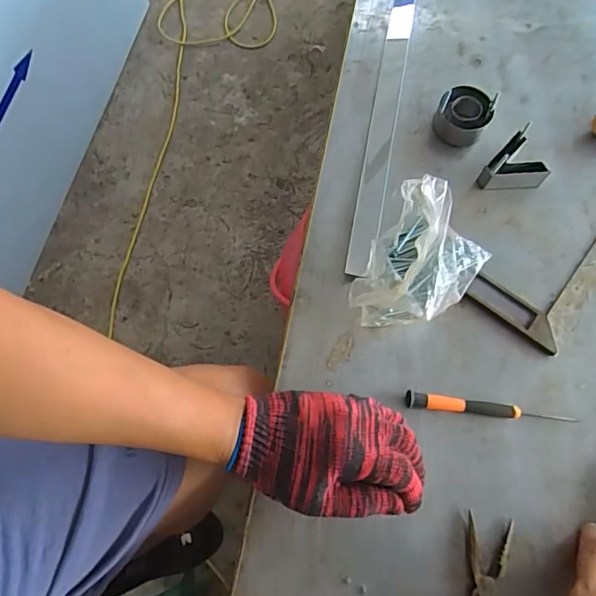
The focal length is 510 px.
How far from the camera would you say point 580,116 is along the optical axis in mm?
542

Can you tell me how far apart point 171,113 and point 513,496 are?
1.341m

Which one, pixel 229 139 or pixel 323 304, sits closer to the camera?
pixel 323 304

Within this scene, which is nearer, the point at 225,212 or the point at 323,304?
the point at 323,304

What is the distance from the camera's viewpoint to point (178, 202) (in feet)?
4.473

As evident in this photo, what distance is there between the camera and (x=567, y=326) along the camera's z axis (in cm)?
46.2

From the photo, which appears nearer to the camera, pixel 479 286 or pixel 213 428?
pixel 213 428

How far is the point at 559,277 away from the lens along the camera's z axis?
1.569ft

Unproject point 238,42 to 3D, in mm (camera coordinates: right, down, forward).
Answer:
(-182, -785, 1554)

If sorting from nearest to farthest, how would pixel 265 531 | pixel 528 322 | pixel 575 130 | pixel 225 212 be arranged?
pixel 265 531, pixel 528 322, pixel 575 130, pixel 225 212

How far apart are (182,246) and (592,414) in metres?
1.070

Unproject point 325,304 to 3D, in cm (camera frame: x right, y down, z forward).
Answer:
(2.5, 0.6, 47.4)

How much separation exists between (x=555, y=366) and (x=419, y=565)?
207 millimetres

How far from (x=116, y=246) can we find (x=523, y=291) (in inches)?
43.50

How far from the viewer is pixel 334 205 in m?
0.512

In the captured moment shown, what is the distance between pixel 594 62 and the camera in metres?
0.568

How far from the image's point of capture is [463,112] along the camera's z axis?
527 mm

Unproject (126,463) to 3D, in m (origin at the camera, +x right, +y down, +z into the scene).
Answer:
(-0.139, 0.134, 0.413)

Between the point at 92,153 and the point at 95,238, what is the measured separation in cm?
27.1

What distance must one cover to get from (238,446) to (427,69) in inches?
17.78

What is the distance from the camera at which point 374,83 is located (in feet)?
1.825

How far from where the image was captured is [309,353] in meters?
0.461

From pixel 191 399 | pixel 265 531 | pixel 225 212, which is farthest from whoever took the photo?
pixel 225 212
